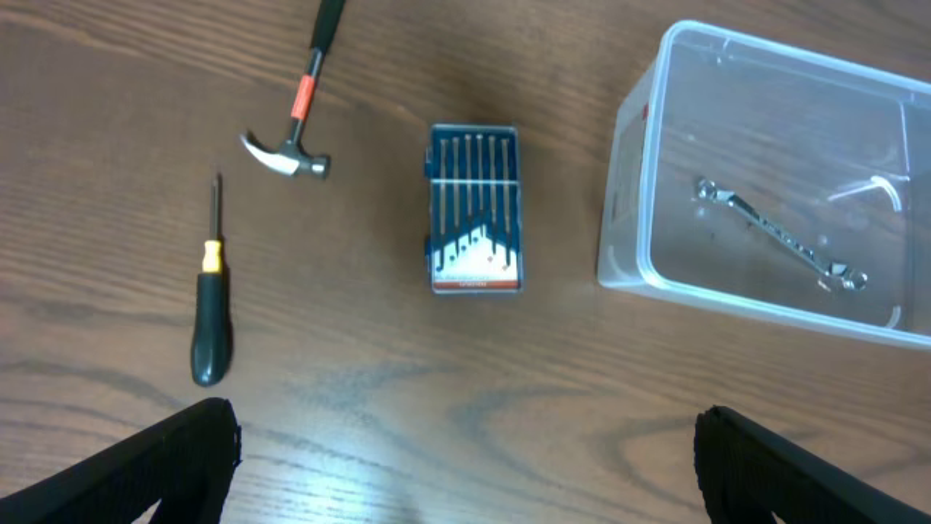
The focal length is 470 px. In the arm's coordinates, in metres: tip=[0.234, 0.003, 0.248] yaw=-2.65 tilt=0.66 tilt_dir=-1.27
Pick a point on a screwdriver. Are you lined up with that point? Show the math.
Screwdriver: at (211, 354)
Spot straight below the gripper: (413, 374)
Error right in the image ≈ -0.136 m
Error up in the image ≈ 0.013 m
Image right, in the arm's axes = (cos(yaw), sin(yaw)) = (cos(-2.65), sin(-2.65)) = (-0.882, -0.472)
Image up, in the arm's axes = (-sin(yaw), cos(yaw)) = (0.472, -0.882)
Move = error right · image right + error up · image up = -0.136 · (-0.882, -0.472) + 0.013 · (0.472, -0.882) = (0.126, 0.053) m
Goal = tip + move = (0.234, 0.003) + (0.126, 0.053) = (0.360, 0.056) m
Distance to move = √(0.126² + 0.053²) = 0.137 m
Lined up (within 0.02 m)? 0.137 ≥ 0.02, so no
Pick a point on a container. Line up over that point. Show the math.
Container: at (754, 117)
Spot straight below the gripper: (413, 374)
Error right in the image ≈ 0.298 m
Error up in the image ≈ 0.227 m
Image right, in the arm's axes = (cos(yaw), sin(yaw)) = (cos(-2.65), sin(-2.65)) = (-0.882, -0.472)
Image up, in the arm's axes = (-sin(yaw), cos(yaw)) = (0.472, -0.882)
Move = error right · image right + error up · image up = 0.298 · (-0.882, -0.472) + 0.227 · (0.472, -0.882) = (-0.156, -0.341) m
Goal = tip + move = (0.234, 0.003) + (-0.156, -0.341) = (0.078, -0.338) m
Distance to move = √((-0.156)² + (-0.341)²) = 0.375 m
Already lined up (within 0.02 m)? 0.375 ≥ 0.02, so no
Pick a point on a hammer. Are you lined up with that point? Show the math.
Hammer: at (285, 160)
Spot straight below the gripper: (413, 374)
Error right in the image ≈ -0.101 m
Error up in the image ≈ 0.155 m
Image right, in the arm's axes = (cos(yaw), sin(yaw)) = (cos(-2.65), sin(-2.65)) = (-0.882, -0.472)
Image up, in the arm's axes = (-sin(yaw), cos(yaw)) = (0.472, -0.882)
Move = error right · image right + error up · image up = -0.101 · (-0.882, -0.472) + 0.155 · (0.472, -0.882) = (0.162, -0.089) m
Goal = tip + move = (0.234, 0.003) + (0.162, -0.089) = (0.396, -0.086) m
Distance to move = √(0.162² + (-0.089)²) = 0.185 m
Lined up (within 0.02 m)? 0.185 ≥ 0.02, so no
